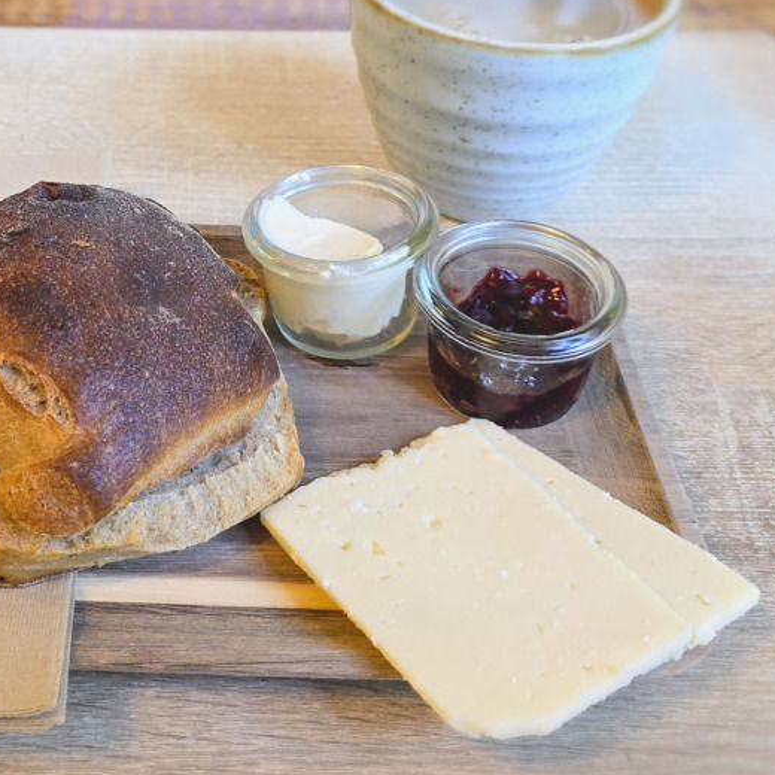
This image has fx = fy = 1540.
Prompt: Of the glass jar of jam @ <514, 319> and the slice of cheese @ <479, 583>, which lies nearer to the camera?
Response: Between the glass jar of jam @ <514, 319> and the slice of cheese @ <479, 583>, the one that comes first in depth is the slice of cheese.

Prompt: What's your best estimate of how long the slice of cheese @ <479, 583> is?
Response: Physically, the slice of cheese @ <479, 583> is about 97 millimeters in length.

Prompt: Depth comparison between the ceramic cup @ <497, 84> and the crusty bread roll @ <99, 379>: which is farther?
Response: Of the ceramic cup @ <497, 84> and the crusty bread roll @ <99, 379>, the one with the larger depth is the ceramic cup.

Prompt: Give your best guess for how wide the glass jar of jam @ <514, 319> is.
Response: The breadth of the glass jar of jam @ <514, 319> is about 60 millimeters.

